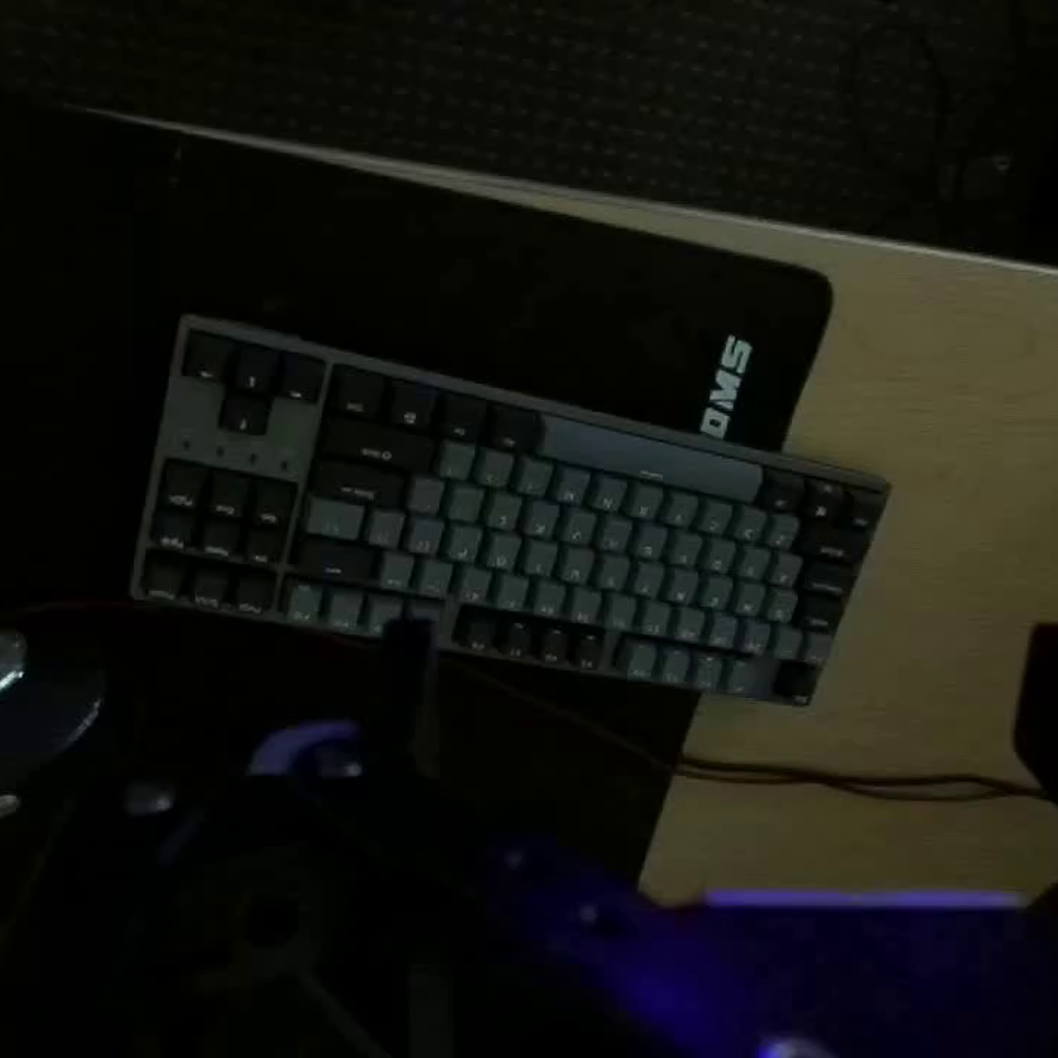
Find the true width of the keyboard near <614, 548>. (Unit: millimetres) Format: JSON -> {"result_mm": 134}
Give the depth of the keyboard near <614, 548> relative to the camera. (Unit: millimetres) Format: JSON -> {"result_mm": 535}
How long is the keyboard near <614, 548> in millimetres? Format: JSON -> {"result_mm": 355}
